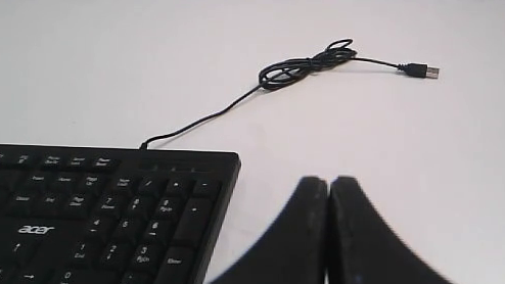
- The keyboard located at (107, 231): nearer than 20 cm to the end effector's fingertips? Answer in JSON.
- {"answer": false}
